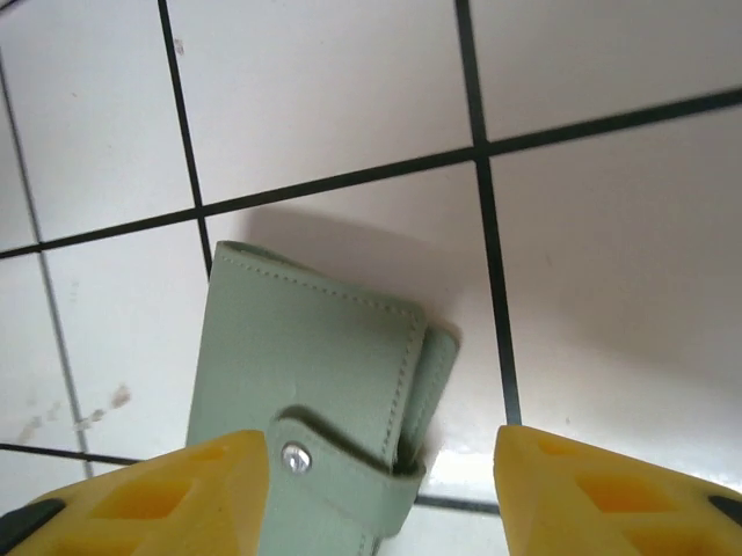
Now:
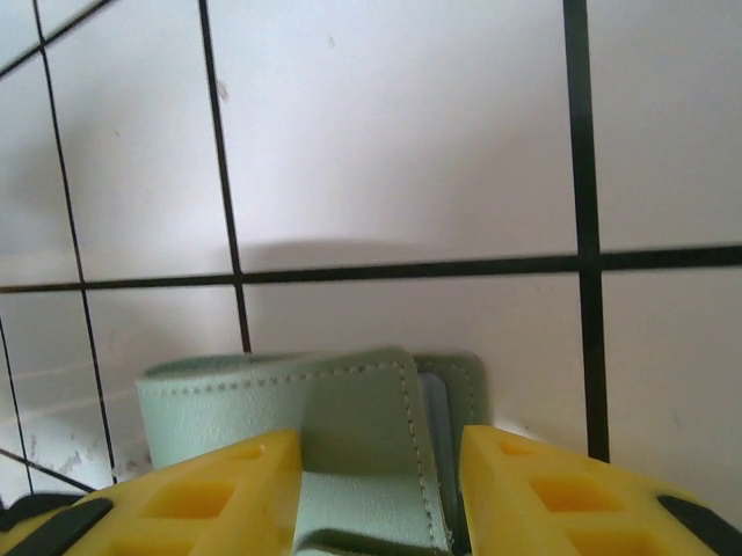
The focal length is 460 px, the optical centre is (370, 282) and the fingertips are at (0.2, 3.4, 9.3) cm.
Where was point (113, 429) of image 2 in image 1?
[76, 382]
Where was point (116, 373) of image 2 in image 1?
[78, 321]
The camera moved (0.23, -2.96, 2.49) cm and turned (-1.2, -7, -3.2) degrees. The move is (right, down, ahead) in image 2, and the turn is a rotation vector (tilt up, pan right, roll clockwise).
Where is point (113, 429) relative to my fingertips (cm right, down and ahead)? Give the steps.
In image 1: (76, 382)
Lens distortion: small
Corrected for the turn = (76, 382) rotated by (1.2, 7, 3.2) degrees = (146, 352)
Shift in y = 352 − 429 = -77 px
Pixels from centre = 352 − 282 = 70 px
Depth = (focal length × move down − pixels from centre × move ahead) ÷ shift = (460 × (-2.96) − 70 × 2.49) ÷ (-77) = (-1361.6 − 174.3) ÷ (-77) = -1535.9 ÷ (-77) = 19.9 cm
Right of the camera ≈ -11.3 cm
Down from the camera ≈ 6.4 cm
Offset = (right, down, depth) − fingertips = (-11.3, 6.4, 19.9) − (0.2, 3.4, 9.3) = (-11.5, 3.0, 10.6) cm
Between the fingers? no
